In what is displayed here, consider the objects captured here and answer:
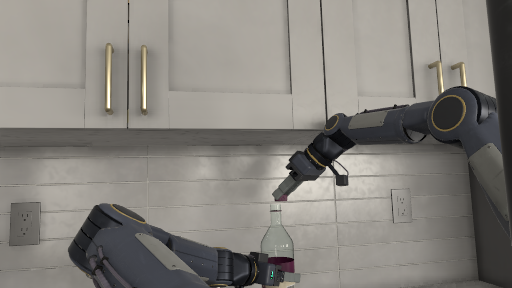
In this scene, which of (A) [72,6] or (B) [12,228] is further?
(B) [12,228]

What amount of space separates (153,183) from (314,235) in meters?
0.546

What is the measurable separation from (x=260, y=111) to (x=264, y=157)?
0.345 metres

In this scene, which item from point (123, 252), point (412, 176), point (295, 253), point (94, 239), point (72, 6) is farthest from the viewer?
point (412, 176)

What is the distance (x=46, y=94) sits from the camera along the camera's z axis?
2.632ft

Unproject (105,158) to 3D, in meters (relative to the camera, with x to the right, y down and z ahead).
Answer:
(-0.449, 0.043, 1.118)

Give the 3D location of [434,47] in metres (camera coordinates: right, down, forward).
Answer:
(0.497, -0.269, 1.043)

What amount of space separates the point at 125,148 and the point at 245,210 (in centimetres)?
41.7

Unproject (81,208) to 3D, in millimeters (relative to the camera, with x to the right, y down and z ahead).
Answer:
(-507, 187, 1087)

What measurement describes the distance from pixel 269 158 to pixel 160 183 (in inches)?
13.99

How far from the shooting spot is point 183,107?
866 millimetres

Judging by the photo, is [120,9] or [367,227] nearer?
[120,9]

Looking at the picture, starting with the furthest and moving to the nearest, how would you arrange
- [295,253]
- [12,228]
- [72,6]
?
[295,253] → [12,228] → [72,6]

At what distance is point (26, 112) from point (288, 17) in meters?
0.643

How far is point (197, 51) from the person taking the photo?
897mm

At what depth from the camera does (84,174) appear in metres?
1.099

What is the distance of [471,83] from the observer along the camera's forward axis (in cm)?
106.9

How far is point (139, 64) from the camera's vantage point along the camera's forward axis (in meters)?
0.854

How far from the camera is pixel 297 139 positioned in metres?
1.122

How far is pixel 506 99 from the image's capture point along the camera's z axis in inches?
10.91

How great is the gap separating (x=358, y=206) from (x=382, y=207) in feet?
0.301

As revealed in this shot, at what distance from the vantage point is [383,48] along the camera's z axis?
101.6 centimetres

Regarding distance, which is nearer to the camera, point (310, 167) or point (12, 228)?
point (310, 167)
